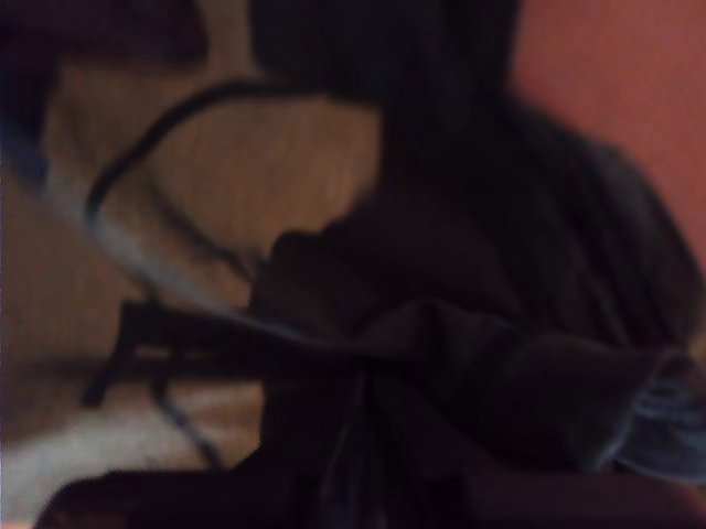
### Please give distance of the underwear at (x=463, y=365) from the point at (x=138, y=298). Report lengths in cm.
Estimated: 10.0 cm.

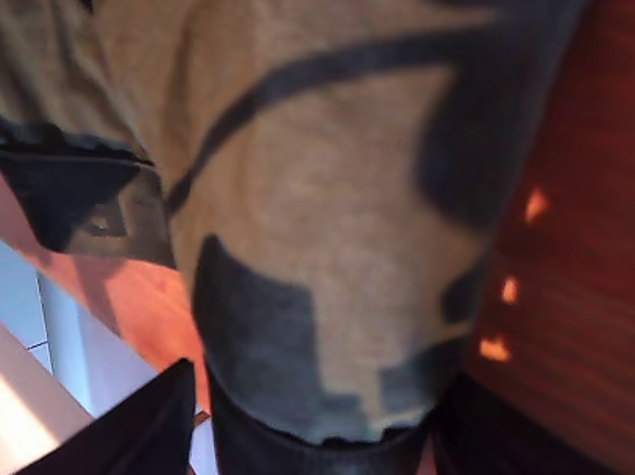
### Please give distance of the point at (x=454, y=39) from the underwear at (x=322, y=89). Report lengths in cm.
Estimated: 1.7 cm.

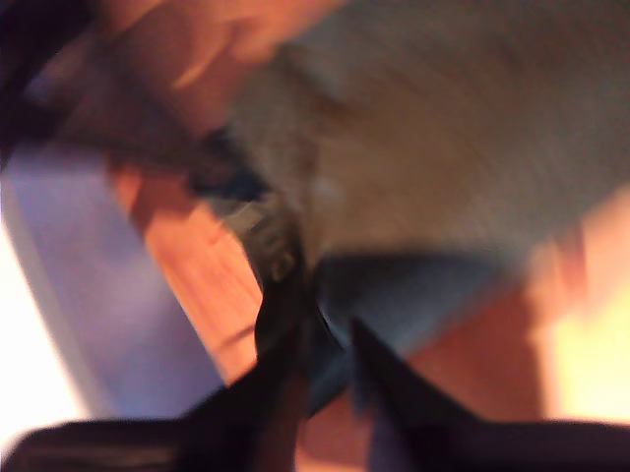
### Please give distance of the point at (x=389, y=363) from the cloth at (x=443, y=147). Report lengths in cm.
Estimated: 14.4 cm.

